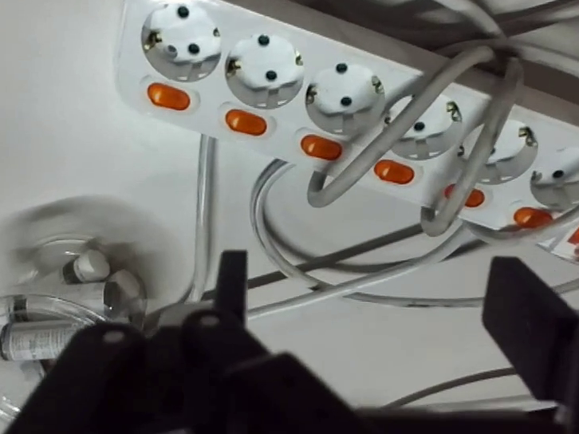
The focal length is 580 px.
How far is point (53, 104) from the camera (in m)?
0.356
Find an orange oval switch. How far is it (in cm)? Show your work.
Pixel: (167, 96)
Edge pixels: (146, 90), (189, 104)
Apparent span = sqrt((189 - 146)^2 + (104 - 90)^2) = 45 px
Real span: about 2.3 cm
Distance = focal length * real span / apparent span = 580 * 2.3 / 45 = 29.6 cm
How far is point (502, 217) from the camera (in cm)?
32.7
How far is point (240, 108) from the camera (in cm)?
30.1
